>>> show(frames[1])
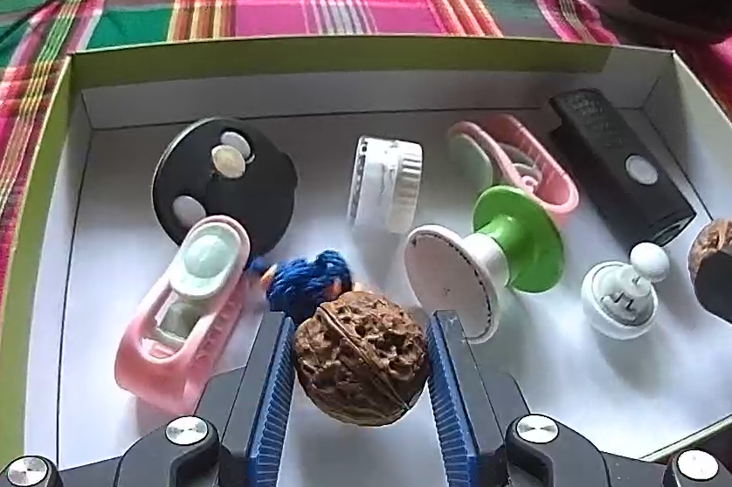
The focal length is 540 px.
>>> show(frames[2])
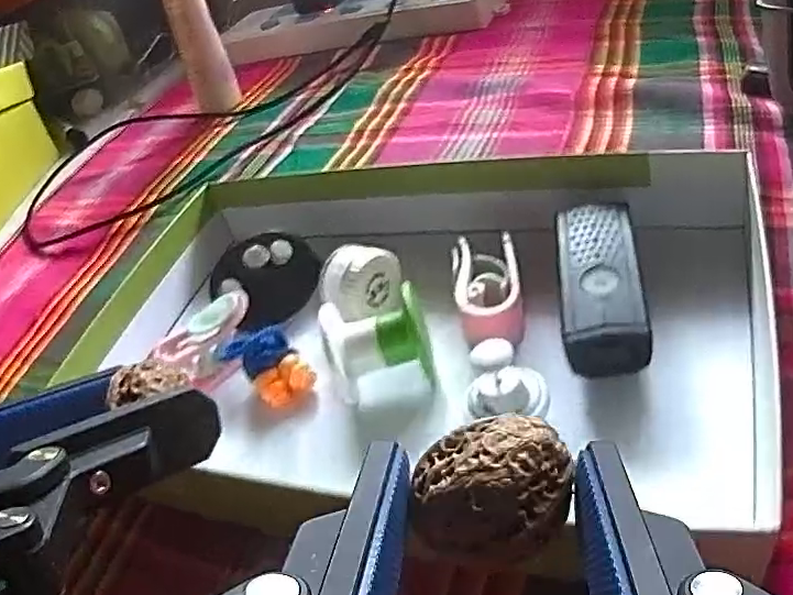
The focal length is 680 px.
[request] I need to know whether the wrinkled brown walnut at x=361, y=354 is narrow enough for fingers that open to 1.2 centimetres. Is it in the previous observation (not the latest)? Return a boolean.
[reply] False
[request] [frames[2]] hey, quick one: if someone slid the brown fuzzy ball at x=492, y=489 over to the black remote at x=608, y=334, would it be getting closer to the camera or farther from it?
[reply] farther
